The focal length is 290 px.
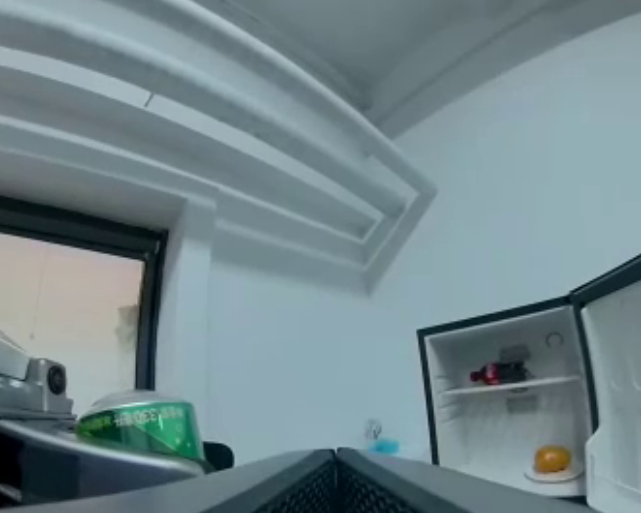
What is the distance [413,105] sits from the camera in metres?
1.703

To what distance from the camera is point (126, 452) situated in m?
0.084

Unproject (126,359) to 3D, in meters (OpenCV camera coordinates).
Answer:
(-0.756, 0.369, 0.975)

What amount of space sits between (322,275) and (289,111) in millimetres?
897

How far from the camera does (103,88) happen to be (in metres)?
0.919

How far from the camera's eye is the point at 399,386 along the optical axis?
4.092ft

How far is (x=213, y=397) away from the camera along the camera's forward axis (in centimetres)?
92.5

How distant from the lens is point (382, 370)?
4.431ft

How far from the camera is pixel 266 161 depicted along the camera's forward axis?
4.270 feet

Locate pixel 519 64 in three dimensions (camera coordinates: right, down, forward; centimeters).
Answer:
(98.1, -102.1, 121.5)

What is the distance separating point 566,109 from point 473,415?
131.6 cm

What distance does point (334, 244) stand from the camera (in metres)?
1.598

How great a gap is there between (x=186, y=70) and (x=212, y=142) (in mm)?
346

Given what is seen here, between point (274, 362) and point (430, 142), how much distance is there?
138.0 cm

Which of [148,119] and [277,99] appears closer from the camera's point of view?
[148,119]

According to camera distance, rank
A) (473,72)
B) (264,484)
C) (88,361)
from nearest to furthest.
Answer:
(264,484), (88,361), (473,72)

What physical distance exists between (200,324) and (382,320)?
0.887 meters

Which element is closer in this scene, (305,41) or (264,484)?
(264,484)

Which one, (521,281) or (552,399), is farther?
(521,281)

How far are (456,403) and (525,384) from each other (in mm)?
229

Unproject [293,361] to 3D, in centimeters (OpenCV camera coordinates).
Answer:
(-11.8, 43.5, 117.0)

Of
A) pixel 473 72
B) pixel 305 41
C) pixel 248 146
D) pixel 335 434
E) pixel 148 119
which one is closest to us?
pixel 148 119

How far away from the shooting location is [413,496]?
59 millimetres
